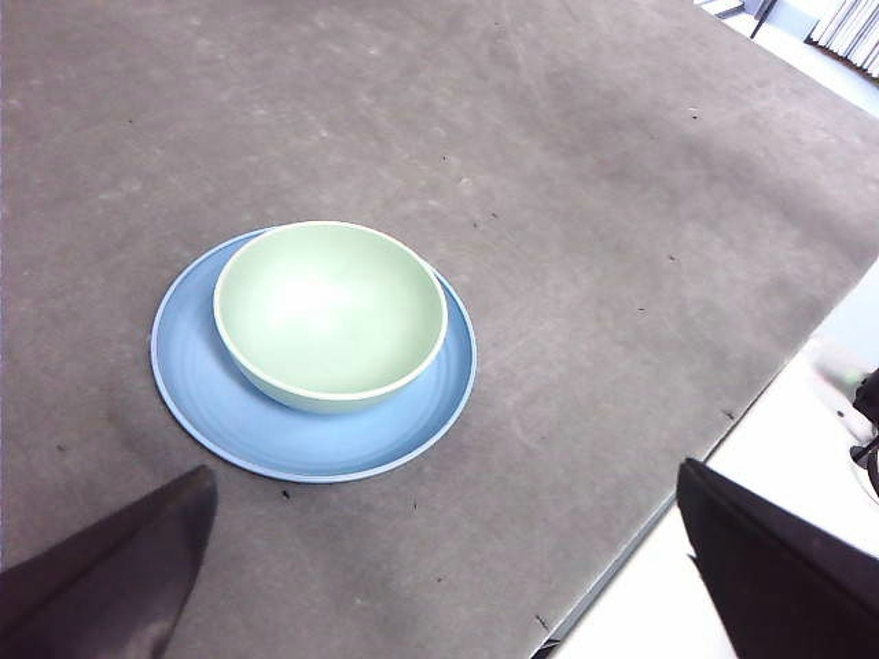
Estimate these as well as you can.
the plate at pixel (290, 431) L/R of the jaws: Left.
lateral correction for the bowl at pixel (330, 315): Left: 8.4 centimeters.
the bowl at pixel (330, 315) forward separation from the fingertips along the tool axis: 30.4 centimeters.
